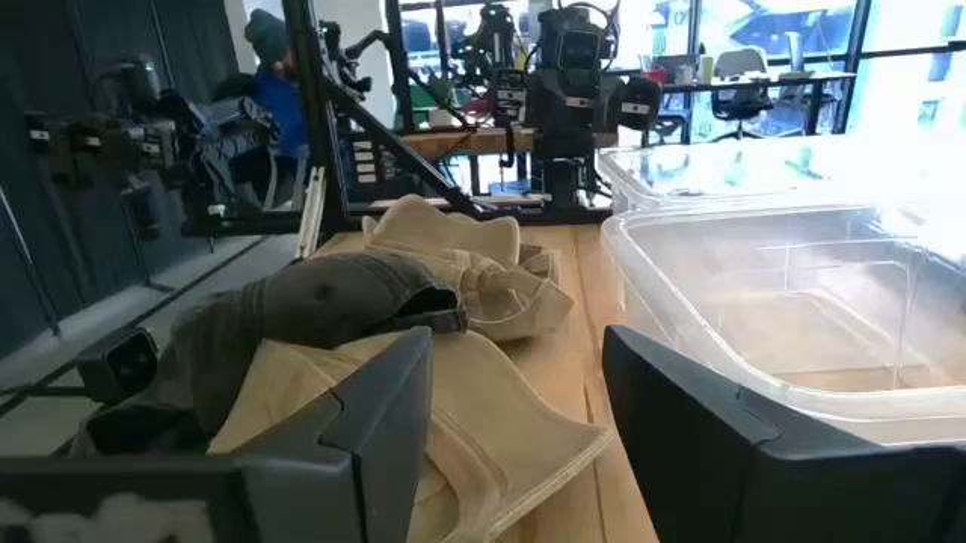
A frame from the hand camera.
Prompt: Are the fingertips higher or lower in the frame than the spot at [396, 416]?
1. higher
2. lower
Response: 1

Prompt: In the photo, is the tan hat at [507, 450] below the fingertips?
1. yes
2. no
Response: 1

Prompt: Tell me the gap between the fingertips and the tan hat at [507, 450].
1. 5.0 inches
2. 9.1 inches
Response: 2

